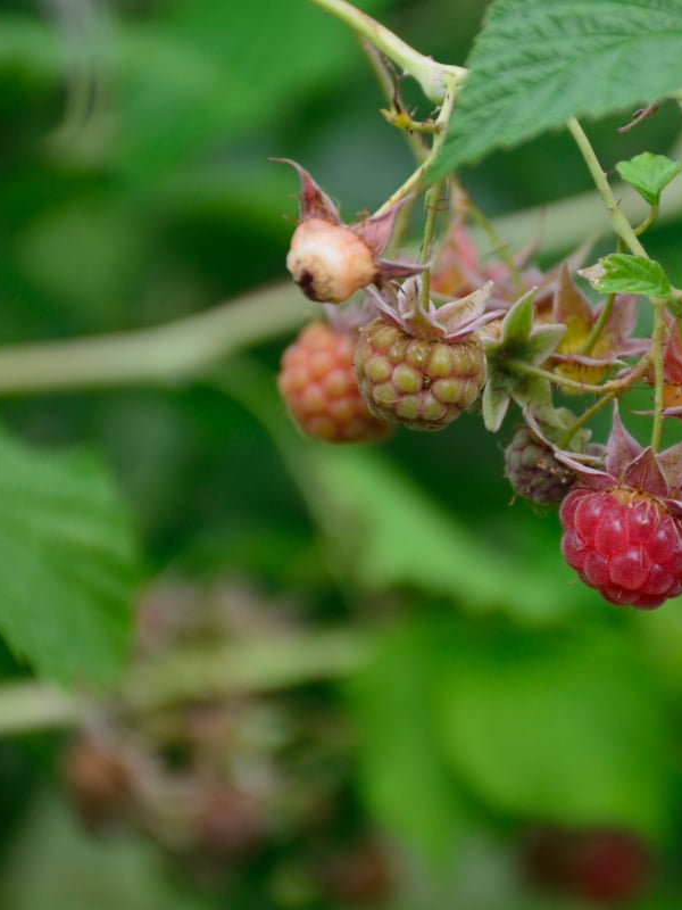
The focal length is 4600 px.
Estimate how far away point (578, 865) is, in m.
0.927
